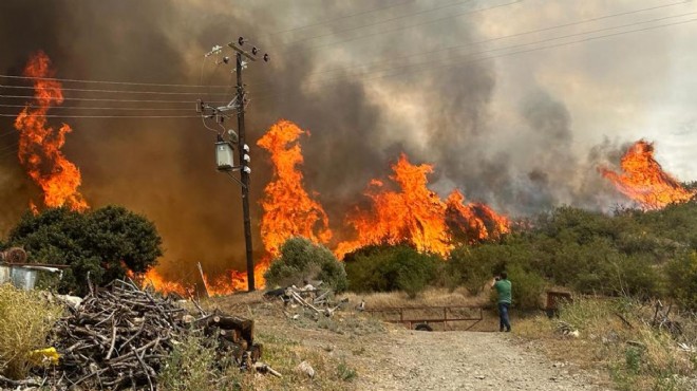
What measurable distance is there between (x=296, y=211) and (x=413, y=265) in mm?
13893

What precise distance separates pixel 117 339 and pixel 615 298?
14.8m

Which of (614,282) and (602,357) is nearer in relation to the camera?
(602,357)

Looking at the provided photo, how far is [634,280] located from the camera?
2328 centimetres

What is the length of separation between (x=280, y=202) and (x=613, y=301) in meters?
32.2

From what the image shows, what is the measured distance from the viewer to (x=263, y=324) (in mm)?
15484

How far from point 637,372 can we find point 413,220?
41.7m

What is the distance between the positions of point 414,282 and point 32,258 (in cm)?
2153

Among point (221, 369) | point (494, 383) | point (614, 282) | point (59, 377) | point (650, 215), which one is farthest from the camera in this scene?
point (650, 215)

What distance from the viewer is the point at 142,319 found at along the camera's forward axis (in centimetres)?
777

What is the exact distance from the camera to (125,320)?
7684 mm

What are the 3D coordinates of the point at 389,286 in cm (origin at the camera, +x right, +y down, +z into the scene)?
(293, 659, 3503)

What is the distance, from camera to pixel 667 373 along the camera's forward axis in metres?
8.29

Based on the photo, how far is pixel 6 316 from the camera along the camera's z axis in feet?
19.3

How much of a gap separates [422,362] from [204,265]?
45112mm

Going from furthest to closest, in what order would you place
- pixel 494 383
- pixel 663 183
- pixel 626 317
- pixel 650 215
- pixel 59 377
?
pixel 663 183 → pixel 650 215 → pixel 626 317 → pixel 494 383 → pixel 59 377

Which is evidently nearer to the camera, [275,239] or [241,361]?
[241,361]

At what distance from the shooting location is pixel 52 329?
257 inches

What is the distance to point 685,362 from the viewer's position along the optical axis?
28.2ft

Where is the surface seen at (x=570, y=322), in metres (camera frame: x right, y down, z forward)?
(6.57, 3.76, 14.34)

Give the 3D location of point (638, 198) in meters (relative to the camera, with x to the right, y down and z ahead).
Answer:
(33.04, 0.30, 55.31)

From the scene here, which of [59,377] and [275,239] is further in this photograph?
[275,239]

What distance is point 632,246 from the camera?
116 ft
